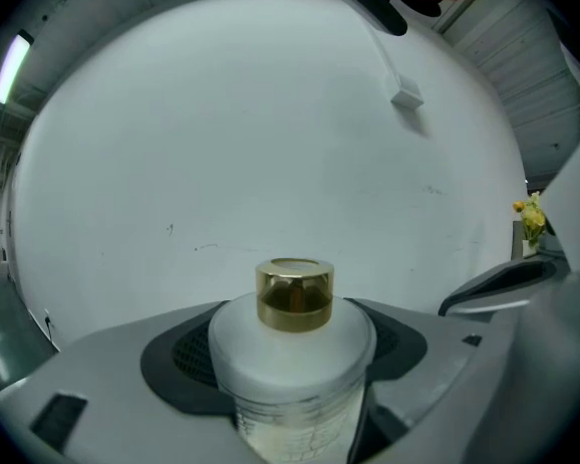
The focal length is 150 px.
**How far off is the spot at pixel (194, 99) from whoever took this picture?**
Roughly 23.0 cm from the viewpoint.

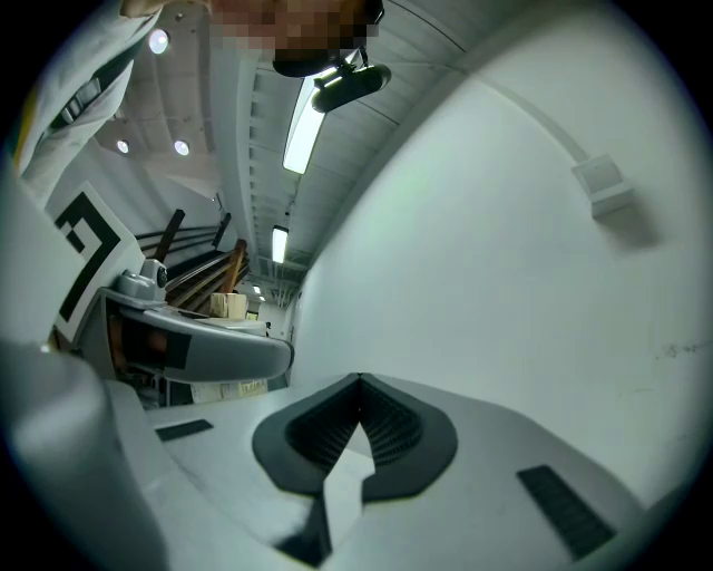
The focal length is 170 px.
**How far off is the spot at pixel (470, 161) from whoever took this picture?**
Roughly 39.8 cm from the viewpoint.

